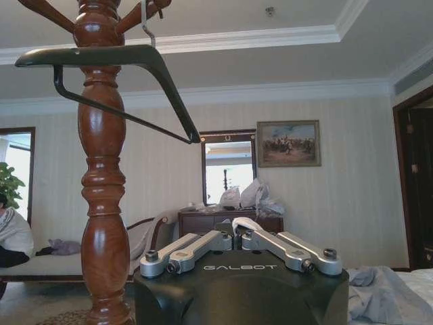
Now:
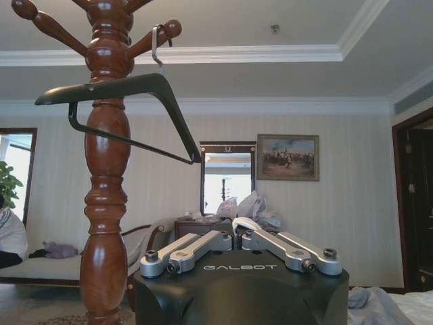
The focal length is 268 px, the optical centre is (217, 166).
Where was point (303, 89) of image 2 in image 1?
[301, 74]
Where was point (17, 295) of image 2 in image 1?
[27, 293]
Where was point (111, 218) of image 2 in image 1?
[110, 199]
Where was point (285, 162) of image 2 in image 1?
[286, 148]
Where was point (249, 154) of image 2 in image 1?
[249, 142]
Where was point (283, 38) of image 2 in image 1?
[278, 21]
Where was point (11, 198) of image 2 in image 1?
[15, 199]
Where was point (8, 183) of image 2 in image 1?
[10, 184]
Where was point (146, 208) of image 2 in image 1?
[149, 202]
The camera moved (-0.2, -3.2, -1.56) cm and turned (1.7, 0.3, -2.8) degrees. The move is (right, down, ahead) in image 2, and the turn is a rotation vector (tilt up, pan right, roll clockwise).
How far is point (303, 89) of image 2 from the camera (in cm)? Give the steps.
Match in image 1: (301, 74)
Lens distortion: small
With the camera's turn undone = (301, 74) rotated by (-1.7, -0.3, 2.8) degrees = (303, 87)
Parallax in y = 87 - 89 = -2 px, too small to triangulate
Depth ~ 331.7 cm
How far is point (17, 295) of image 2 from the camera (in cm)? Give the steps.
Match in image 1: (27, 293)
Lens distortion: small
With the camera's turn undone = (27, 293) rotated by (-1.7, -0.3, 2.8) degrees = (16, 294)
Parallax in x = 16 - 17 = -1 px, too small to triangulate
Depth ~ 297.8 cm
